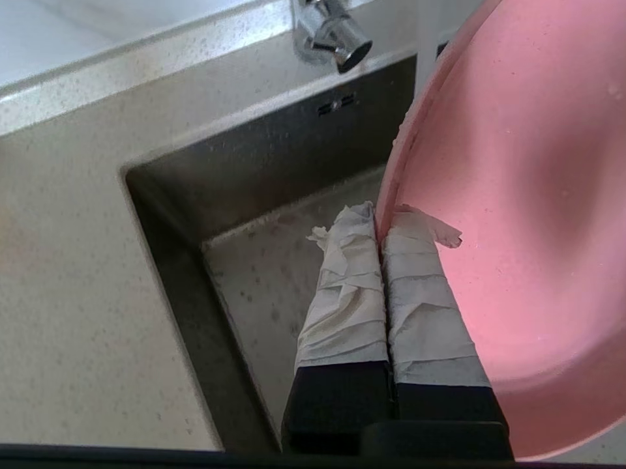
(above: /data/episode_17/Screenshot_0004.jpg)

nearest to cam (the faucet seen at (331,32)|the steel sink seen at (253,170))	the faucet
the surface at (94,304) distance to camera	37.8 centimetres
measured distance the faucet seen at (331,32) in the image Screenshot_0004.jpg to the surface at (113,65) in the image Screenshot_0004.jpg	22.9 centimetres
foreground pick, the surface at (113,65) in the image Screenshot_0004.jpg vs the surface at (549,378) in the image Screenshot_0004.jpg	the surface at (549,378) in the image Screenshot_0004.jpg
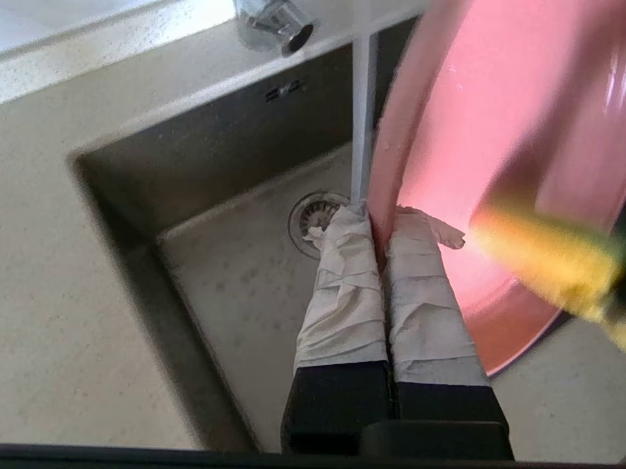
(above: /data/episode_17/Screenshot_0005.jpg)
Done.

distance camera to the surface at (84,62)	46.5 centimetres
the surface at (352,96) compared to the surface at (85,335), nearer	the surface at (85,335)
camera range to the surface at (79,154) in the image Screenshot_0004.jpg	44.2 centimetres
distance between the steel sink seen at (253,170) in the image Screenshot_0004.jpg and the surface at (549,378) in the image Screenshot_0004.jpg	42.7 centimetres
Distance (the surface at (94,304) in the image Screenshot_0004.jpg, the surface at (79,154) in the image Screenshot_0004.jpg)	16.3 centimetres
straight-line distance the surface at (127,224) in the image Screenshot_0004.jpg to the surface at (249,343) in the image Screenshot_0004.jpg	24.7 centimetres
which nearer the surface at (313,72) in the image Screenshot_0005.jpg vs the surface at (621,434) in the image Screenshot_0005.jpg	the surface at (621,434) in the image Screenshot_0005.jpg
